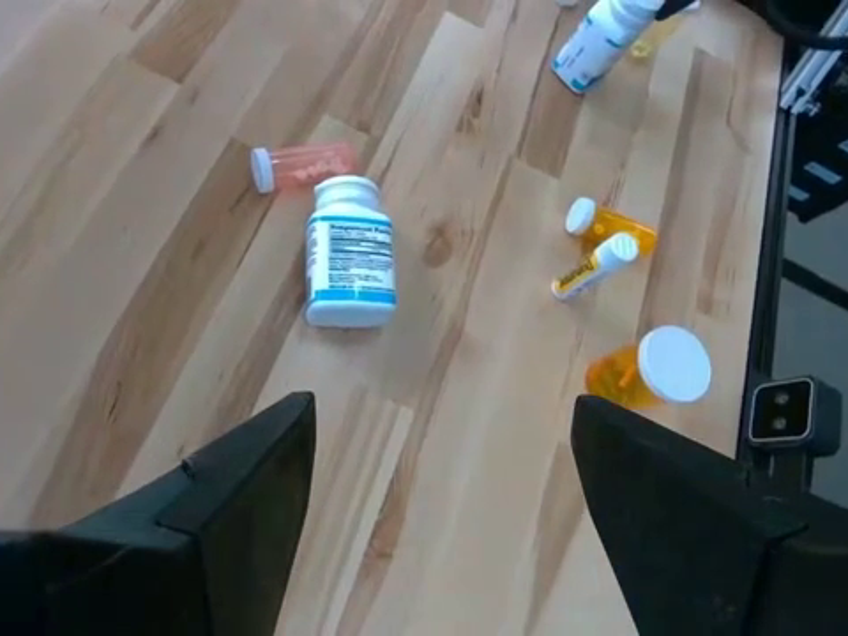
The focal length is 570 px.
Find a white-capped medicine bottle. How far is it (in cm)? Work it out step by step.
Pixel: (350, 264)
Edge pixels: (350, 177), (350, 327)
Span in the image = 327 − 177 = 150 px
Physical span ≈ 8.8 cm
Distance from the camera = focal length × physical span / span in the image = 570 × 8.8 / 150 = 33.4 cm
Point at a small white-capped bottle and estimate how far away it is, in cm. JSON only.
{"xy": [617, 253], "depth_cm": 33.4}
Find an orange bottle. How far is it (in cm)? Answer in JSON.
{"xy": [299, 166], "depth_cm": 36.5}
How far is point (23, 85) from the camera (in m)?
0.339
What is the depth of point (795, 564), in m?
0.056
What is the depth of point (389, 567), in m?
0.313
